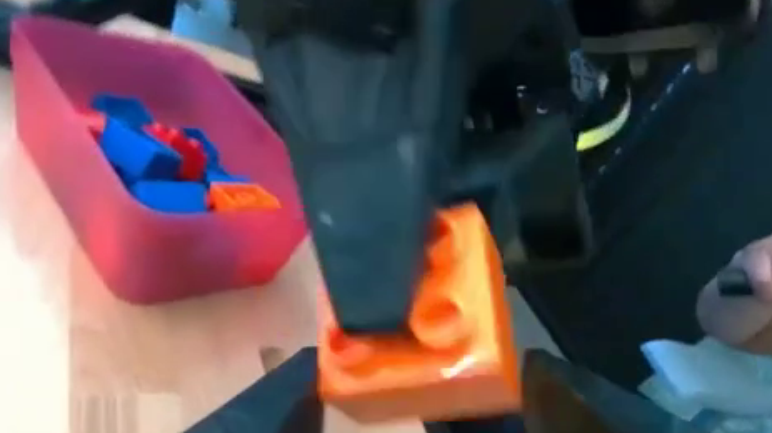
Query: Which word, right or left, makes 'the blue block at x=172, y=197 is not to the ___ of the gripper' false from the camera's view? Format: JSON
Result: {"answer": "left"}
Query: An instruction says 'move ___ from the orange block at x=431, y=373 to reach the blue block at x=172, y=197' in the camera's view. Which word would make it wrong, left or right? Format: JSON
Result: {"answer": "right"}
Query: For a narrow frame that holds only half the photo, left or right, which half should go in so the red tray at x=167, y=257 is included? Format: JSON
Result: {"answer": "left"}
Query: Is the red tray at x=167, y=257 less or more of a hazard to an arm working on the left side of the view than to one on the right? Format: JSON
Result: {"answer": "more"}
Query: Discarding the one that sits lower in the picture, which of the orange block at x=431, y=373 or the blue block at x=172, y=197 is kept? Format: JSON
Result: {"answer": "the blue block"}
